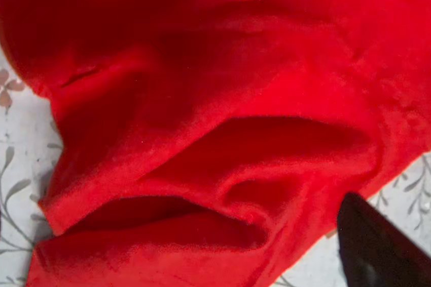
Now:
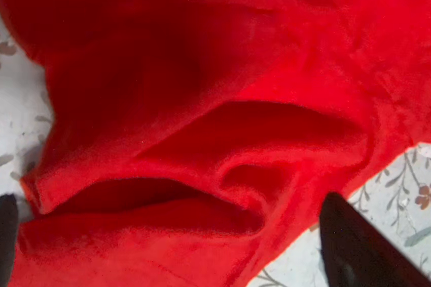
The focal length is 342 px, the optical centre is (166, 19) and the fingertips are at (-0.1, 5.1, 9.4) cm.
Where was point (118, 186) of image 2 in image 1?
[126, 205]
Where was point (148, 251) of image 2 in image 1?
[162, 264]
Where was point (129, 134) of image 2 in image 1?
[132, 156]
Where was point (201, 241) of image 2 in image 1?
[210, 254]
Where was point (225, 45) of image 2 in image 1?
[218, 69]
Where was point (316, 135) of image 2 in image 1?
[321, 147]
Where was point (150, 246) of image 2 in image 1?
[162, 259]
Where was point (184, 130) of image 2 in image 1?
[188, 149]
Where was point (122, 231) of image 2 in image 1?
[133, 247]
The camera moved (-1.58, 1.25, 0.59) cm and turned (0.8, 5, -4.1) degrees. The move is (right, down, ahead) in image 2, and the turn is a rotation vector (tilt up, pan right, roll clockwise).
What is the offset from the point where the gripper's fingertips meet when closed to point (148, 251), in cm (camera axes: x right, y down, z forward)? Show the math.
Same point in image 1: (162, 264)
Lens distortion: small
Corrected for the turn = (162, 264) rotated by (-0.8, -5, 4.1) degrees = (114, 271)
Parallax in x = 114 - 148 = -34 px
Pixels from centre = 114 - 166 = -52 px
Depth = (focal length × move right - pixels from centre × move ahead) / parallax = (342 × (-1.58) - (-52) × 0.59) / (-34) = (-540.36 - (-30.68)) / (-34) = -509.68 / (-34) = 15.0 cm
Right of the camera ≈ -0.8 cm
Down from the camera ≈ 9.6 cm
From the fingertips = (right, down, depth) - fingertips = (-0.8, 9.6, 15.0) - (-0.1, 5.1, 9.4) = (-0.7, 4.5, 5.6) cm
Between the fingers? no
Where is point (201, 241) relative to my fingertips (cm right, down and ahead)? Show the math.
Same point in image 1: (210, 254)
Lens distortion: small
Corrected for the turn = (210, 254) rotated by (-0.8, -5, 4.1) degrees = (163, 261)
Parallax in x = 163 - 201 = -38 px
Pixels from centre = 163 - 166 = -3 px
Depth = (focal length × move right - pixels from centre × move ahead) / parallax = (342 × (-1.58) - (-3) × 0.59) / (-38) = (-540.36 - (-1.77)) / (-38) = -538.59 / (-38) = 14.2 cm
Right of the camera ≈ 1.4 cm
Down from the camera ≈ 8.6 cm
From the fingertips = (right, down, depth) - fingertips = (1.4, 8.6, 14.2) - (-0.1, 5.1, 9.4) = (1.5, 3.5, 4.8) cm
Between the fingers? no
